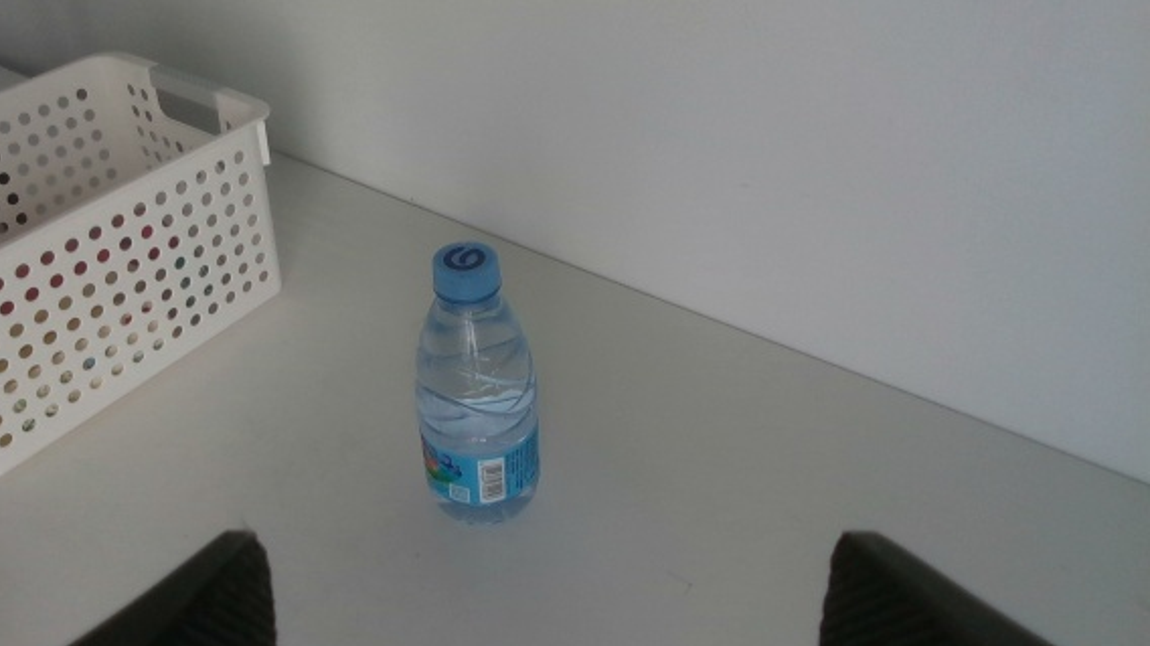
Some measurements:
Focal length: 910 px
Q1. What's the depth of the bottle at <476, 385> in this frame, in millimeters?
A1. Its depth is about 444 mm.

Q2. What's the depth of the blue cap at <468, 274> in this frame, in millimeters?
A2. Its depth is about 416 mm.

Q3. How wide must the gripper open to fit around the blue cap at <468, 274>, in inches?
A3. About 1.2 in across.

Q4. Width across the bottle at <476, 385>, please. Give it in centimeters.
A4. Approximately 5.9 cm.

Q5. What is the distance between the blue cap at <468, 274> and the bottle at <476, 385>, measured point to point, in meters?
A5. My estimate is 0.059 m.

